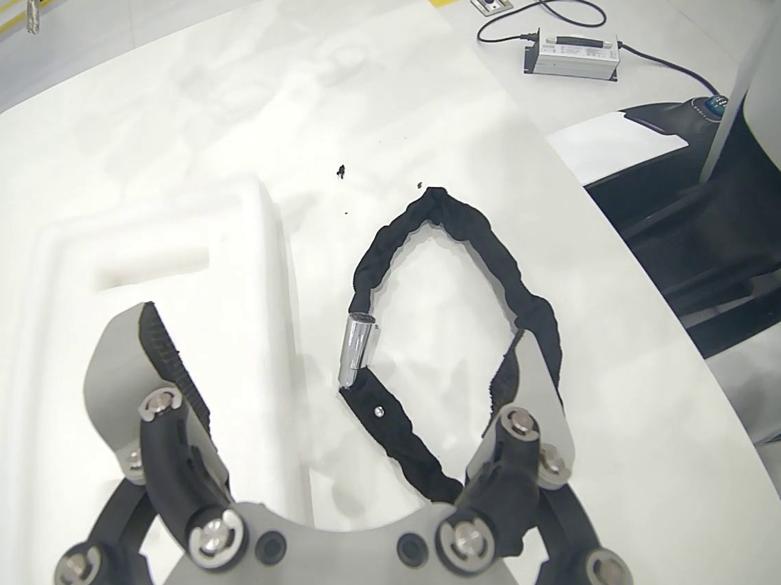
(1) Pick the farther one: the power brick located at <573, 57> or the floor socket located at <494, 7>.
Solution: the floor socket
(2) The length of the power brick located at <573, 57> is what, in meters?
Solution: Best guess, 0.274 meters.
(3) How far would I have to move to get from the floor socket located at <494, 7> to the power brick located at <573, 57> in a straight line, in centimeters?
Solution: The distance is about 40.8 centimeters.
